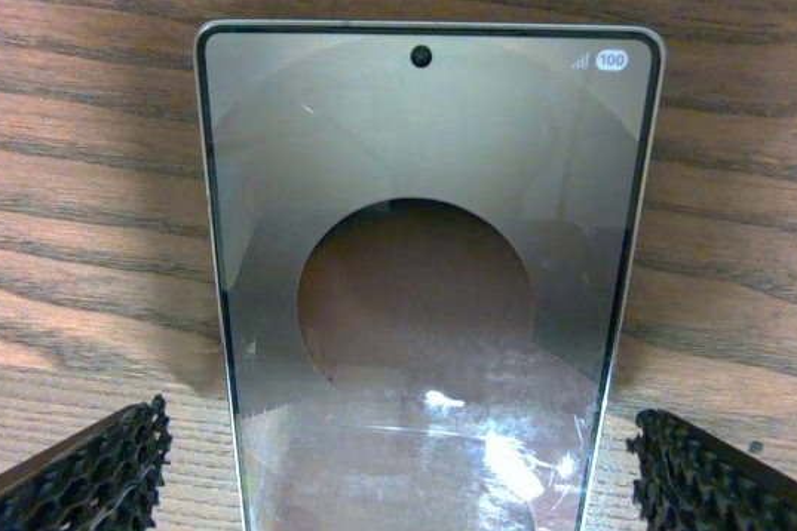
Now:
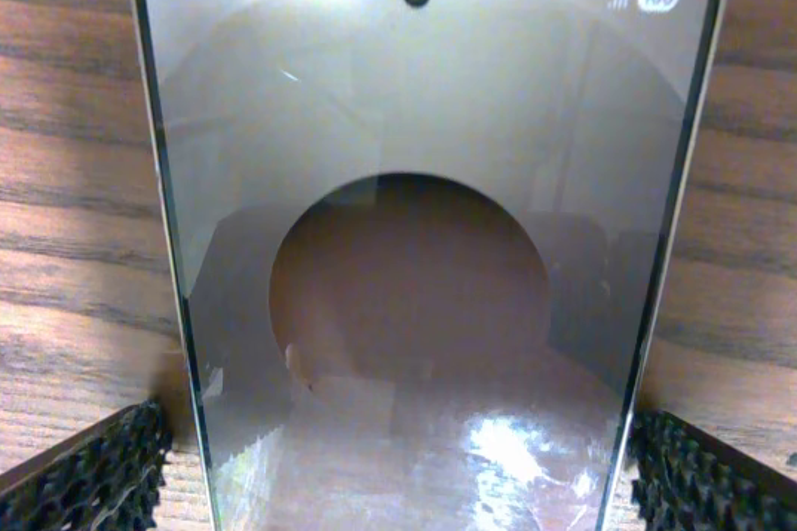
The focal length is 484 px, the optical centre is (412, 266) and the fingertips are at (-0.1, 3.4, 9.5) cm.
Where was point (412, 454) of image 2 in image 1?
[418, 438]
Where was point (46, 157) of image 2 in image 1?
[113, 186]
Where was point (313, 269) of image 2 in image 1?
[334, 278]
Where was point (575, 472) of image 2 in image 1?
[559, 454]
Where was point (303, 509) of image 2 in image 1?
[322, 490]
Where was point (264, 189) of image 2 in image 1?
[295, 212]
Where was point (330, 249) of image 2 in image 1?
[348, 262]
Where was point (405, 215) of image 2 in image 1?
[412, 234]
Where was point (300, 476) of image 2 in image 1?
[319, 459]
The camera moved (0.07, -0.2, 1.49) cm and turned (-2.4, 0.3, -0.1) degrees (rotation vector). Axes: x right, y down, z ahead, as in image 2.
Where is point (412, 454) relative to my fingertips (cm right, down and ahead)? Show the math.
Match in image 1: (418, 438)
Lens distortion: small
Corrected for the turn = (418, 438) rotated by (2.4, -0.3, 0.1) degrees = (415, 415)
Shift in y = 415 - 454 = -39 px
Pixels from centre = 415 - 266 = 149 px
Depth = (focal length * move down - pixels from centre * move ahead) / shift = (484 * (-0.2) - 149 * 1.49) / (-39) = (-96.8 - 222.01) / (-39) = -318.81 / (-39) = 8.2 cm
Right of the camera = (x - centre x) * depth / focal length = (412 - 412) * 8.2 / 484 = 0.0 cm
Down from the camera = (y - centre y) * depth / focal length = (454 - 266) * 8.2 / 484 = 3.2 cm
From the fingertips = (right, down, depth) - fingertips = (0.0, 3.2, 8.2) - (-0.1, 3.4, 9.5) = (0.1, -0.2, -1.3) cm
Is that point where the fingertips would close? yes
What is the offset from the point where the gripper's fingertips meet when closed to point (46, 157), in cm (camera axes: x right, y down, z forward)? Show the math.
Match in image 1: (113, 186)
Lens distortion: small
Corrected for the turn = (113, 186) rotated by (2.4, -0.3, 0.1) degrees = (107, 164)
Shift in x = 107 - 46 = 61 px
Pixels from centre = 107 - 412 = -305 px
Depth = (focal length * move right - pixels from centre * move ahead) / shift = (484 * 0.07 - (-305) * 1.49) / 61 = (33.88 - (-454.45)) / 61 = 488.33 / 61 = 8.0 cm
Right of the camera = (x - centre x) * depth / focal length = (46 - 412) * 8.0 / 484 = -6.0 cm
Down from the camera = (y - centre y) * depth / focal length = (157 - 266) * 8.0 / 484 = -1.8 cm
From the fingertips = (right, down, depth) - fingertips = (-6.0, -1.8, 8.0) - (-0.1, 3.4, 9.5) = (-5.9, -5.2, -1.5) cm
Is that point where the fingertips would close? no
